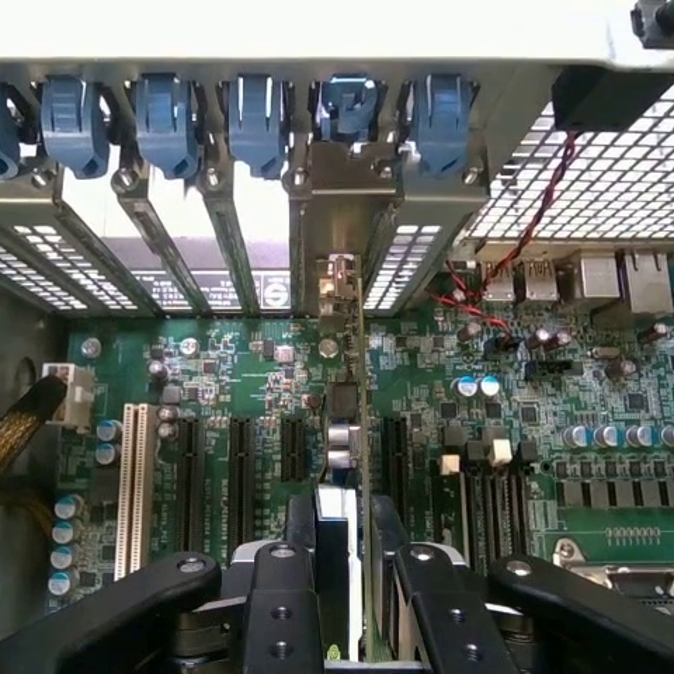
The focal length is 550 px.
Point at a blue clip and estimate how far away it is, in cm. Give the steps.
Location: (259, 118)
Opposite edges: (228, 127), (285, 127)
Size in pixels = 285 - 228 = 57 px
Actual size ≈ 1.3 cm
Depth = focal length · actual size / size in pixels = 550 · 1.3 / 57 = 12.5 cm
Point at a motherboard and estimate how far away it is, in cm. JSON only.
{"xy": [580, 407], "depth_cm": 22.9}
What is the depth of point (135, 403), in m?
0.229
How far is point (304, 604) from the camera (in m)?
0.087
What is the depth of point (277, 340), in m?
0.235
